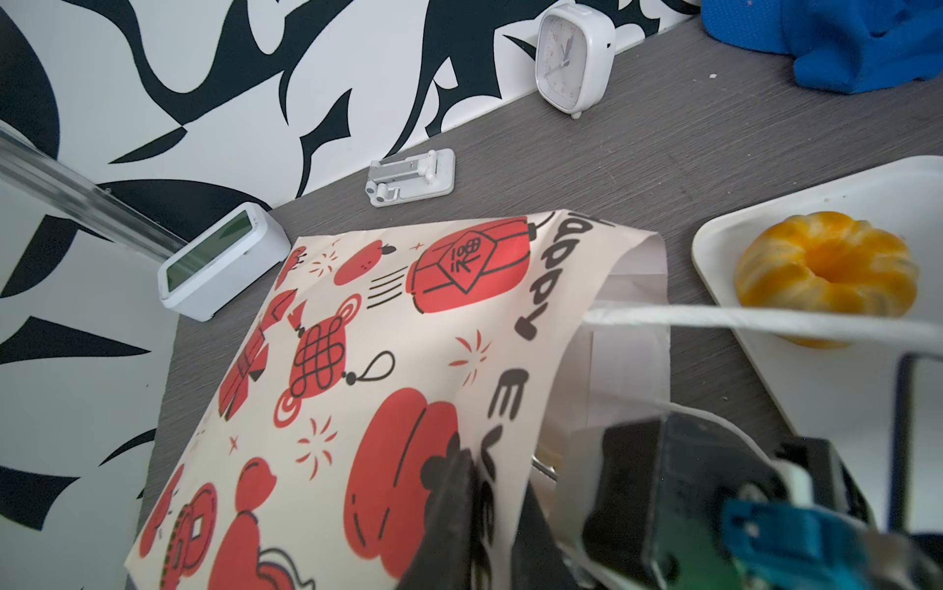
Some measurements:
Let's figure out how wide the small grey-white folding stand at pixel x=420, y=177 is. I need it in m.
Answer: Maybe 0.051 meters.
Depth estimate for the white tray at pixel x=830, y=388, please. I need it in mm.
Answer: 225 millimeters from the camera.
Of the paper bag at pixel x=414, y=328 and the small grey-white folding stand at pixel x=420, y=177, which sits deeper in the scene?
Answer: The small grey-white folding stand.
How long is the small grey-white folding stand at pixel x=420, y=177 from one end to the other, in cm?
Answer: 11.0 centimeters, roughly.
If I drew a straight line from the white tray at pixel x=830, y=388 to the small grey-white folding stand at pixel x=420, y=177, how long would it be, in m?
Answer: 0.403 meters
